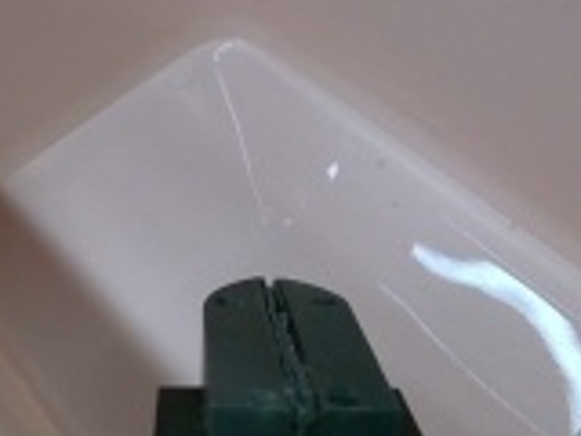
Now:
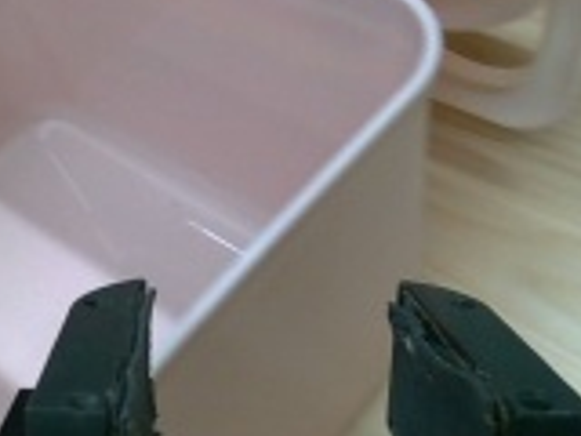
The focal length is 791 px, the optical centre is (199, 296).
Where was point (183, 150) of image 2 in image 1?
[403, 96]
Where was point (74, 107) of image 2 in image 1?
[257, 29]
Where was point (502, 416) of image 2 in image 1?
on the gripper
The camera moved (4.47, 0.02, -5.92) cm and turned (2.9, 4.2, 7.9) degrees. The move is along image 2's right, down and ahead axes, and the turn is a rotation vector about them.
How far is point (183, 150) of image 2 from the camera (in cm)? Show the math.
Match in image 1: (403, 96)
Lens distortion: small
Corrected for the turn = (403, 96) rotated by (-2.9, -4.2, -7.9) degrees = (315, 119)
Disparity in x = 315 − 183 = 132 px
Pixels from centre = 315 − 199 = 116 px
Depth = (focal length × move right − pixels from centre × move ahead) / disparity = (791 × 4.47 − 116 × (-5.92)) / 132 = (3535.77 − (-686.72)) / 132 = 4222.49 / 132 = 32.0 cm
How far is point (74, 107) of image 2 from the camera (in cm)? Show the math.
Match in image 1: (257, 29)
Lens distortion: small
Corrected for the turn = (257, 29) rotated by (-2.9, -4.2, -7.9) degrees = (165, 72)
Disparity in x = 165 − 74 = 91 px
Pixels from centre = 165 − 199 = -34 px
Depth = (focal length × move right − pixels from centre × move ahead) / disparity = (791 × 4.47 − (-34) × (-5.92)) / 91 = (3535.77 − 201.28) / 91 = 3334.49 / 91 = 36.6 cm
